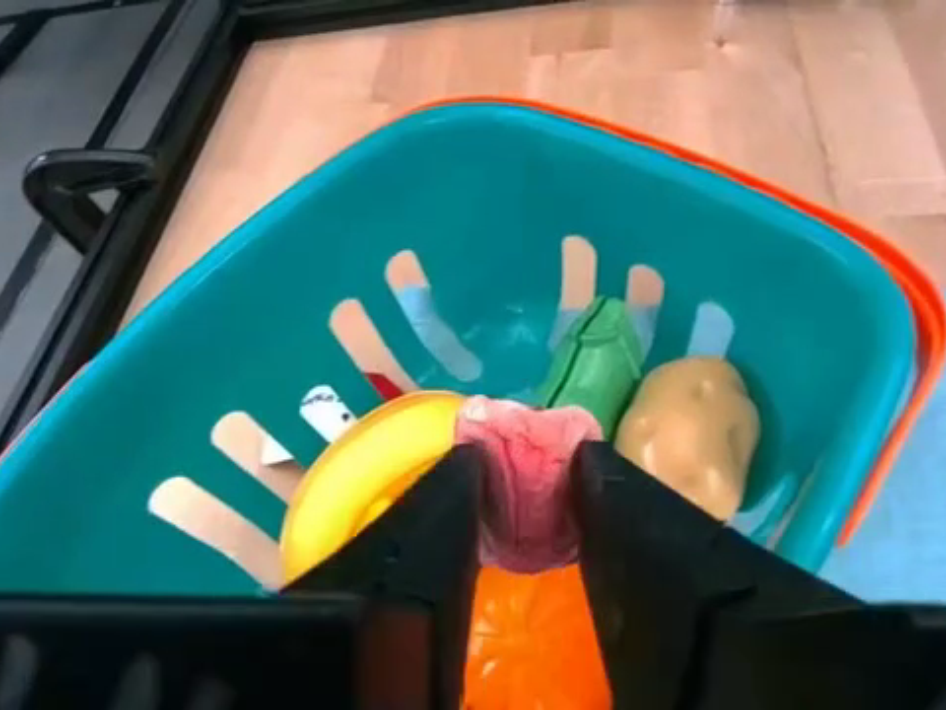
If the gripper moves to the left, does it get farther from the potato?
yes
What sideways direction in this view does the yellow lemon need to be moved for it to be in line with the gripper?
right
